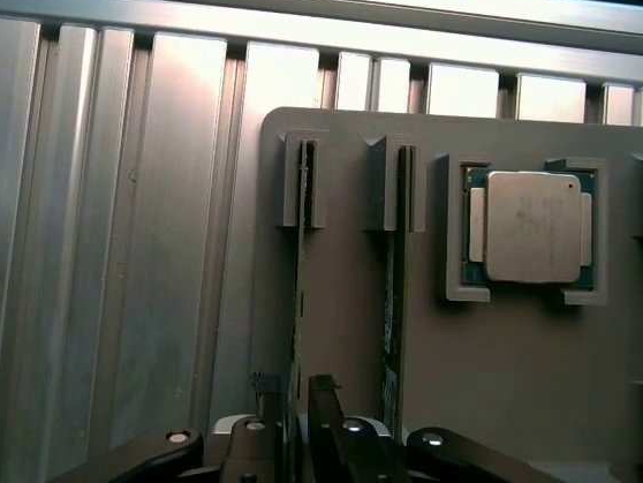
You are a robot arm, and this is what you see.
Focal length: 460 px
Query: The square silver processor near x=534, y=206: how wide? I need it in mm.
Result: 38
